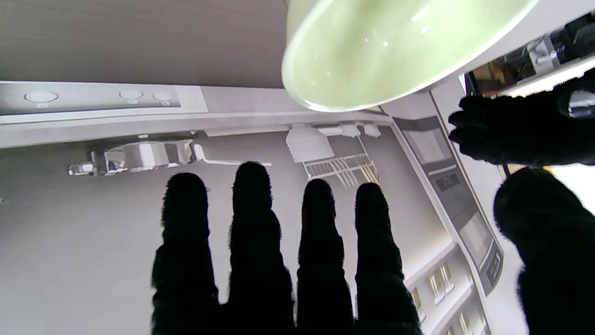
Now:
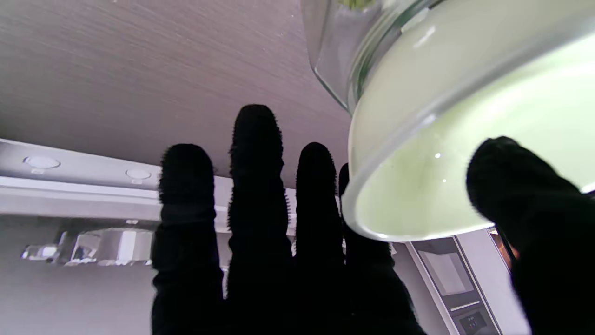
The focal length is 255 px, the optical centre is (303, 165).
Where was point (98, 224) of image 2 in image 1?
[116, 142]
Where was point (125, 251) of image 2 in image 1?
[148, 159]
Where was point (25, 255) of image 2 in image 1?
[70, 172]
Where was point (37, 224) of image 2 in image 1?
[67, 149]
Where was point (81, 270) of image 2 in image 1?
[118, 177]
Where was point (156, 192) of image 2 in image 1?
[154, 109]
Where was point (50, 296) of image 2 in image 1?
[104, 198]
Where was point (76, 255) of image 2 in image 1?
[110, 167]
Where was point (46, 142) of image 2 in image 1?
[37, 76]
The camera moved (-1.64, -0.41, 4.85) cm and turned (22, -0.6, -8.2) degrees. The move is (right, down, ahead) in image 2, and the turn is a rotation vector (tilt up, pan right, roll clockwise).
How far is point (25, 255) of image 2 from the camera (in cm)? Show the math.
Match in image 1: (70, 172)
Lens distortion: too large to triangulate
Estimated depth ≈ 25.1 cm
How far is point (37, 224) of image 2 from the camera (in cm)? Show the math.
Match in image 1: (67, 149)
Lens distortion: too large to triangulate
Estimated depth ≈ 27.1 cm
